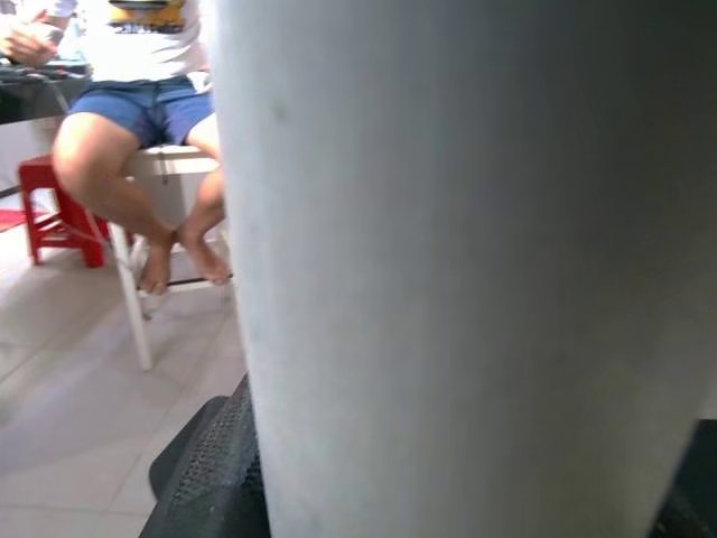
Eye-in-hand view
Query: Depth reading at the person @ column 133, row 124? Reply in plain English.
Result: From where the picture was taken, the person @ column 133, row 124 is about 99 centimetres away.
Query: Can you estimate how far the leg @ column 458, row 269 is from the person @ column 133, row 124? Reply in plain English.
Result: The distance of the person @ column 133, row 124 from the leg @ column 458, row 269 is about 110 centimetres.
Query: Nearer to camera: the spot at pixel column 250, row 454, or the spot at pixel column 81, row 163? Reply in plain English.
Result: For the spot at pixel column 250, row 454 versus the spot at pixel column 81, row 163, closer to the camera is the spot at pixel column 250, row 454.
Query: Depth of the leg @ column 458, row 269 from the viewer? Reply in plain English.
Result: The camera depth at the leg @ column 458, row 269 is 5 centimetres.
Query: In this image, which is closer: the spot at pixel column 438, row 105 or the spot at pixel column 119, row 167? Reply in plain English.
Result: Of the spot at pixel column 438, row 105 and the spot at pixel column 119, row 167, the camera is closer to the spot at pixel column 438, row 105.
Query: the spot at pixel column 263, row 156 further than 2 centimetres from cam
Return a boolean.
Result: True
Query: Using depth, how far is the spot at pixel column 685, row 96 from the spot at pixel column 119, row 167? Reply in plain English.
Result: The distance from the spot at pixel column 685, row 96 to the spot at pixel column 119, row 167 is 111 centimetres.
